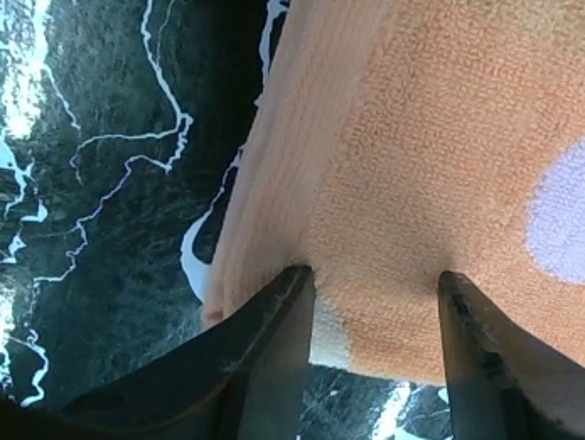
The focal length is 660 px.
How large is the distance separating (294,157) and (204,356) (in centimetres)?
5.1

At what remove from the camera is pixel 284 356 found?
11.8 centimetres

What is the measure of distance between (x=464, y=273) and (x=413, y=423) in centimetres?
5.9

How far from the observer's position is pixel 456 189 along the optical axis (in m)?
0.139

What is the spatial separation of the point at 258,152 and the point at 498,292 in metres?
0.068

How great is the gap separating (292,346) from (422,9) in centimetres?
6.9

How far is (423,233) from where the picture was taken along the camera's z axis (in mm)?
145

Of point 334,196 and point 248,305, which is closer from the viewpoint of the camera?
point 248,305

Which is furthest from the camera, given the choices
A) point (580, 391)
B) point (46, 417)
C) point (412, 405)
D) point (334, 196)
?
point (412, 405)

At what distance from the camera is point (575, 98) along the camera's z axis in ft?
0.421

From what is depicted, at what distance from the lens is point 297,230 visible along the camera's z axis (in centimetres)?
14.2

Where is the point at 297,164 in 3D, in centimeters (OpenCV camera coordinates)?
(0.1, -1.1, 13.4)

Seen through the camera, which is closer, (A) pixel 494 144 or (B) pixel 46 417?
(B) pixel 46 417

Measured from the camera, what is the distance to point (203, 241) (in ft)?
0.479

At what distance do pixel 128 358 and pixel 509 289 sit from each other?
0.093 m

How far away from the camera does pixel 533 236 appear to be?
0.481ft

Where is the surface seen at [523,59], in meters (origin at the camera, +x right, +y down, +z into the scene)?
(0.045, -0.032, 0.124)

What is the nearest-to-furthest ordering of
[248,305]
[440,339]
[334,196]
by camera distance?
[248,305] → [334,196] → [440,339]

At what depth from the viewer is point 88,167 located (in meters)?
0.134

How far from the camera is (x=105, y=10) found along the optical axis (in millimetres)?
117

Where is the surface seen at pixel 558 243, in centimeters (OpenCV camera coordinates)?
(6.2, 0.6, 14.8)

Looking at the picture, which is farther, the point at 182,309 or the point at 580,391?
the point at 182,309

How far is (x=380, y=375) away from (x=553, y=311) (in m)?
0.047
